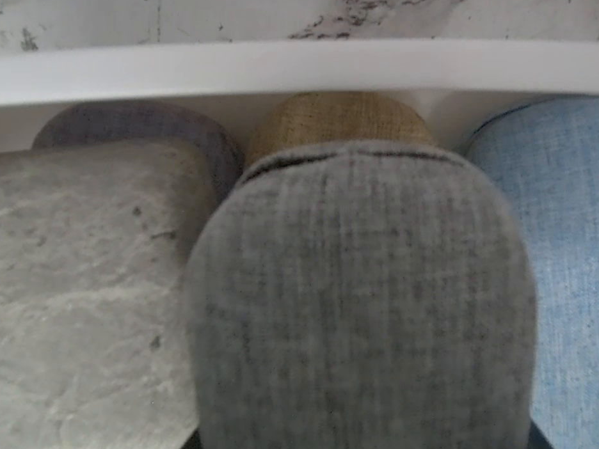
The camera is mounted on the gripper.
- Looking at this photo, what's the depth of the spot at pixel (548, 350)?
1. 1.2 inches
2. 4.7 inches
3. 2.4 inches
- 2
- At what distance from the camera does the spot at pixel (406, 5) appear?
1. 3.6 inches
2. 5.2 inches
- 2
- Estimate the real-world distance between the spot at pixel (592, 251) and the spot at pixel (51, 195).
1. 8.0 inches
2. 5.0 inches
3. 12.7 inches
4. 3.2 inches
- 2
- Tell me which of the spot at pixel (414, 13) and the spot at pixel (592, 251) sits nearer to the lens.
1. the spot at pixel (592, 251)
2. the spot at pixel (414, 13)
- 1
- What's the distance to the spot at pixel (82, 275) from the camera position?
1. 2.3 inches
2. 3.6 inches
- 2
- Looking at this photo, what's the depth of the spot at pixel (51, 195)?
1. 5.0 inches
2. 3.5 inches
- 2
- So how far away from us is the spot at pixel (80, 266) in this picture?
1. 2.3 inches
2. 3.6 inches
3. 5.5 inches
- 2
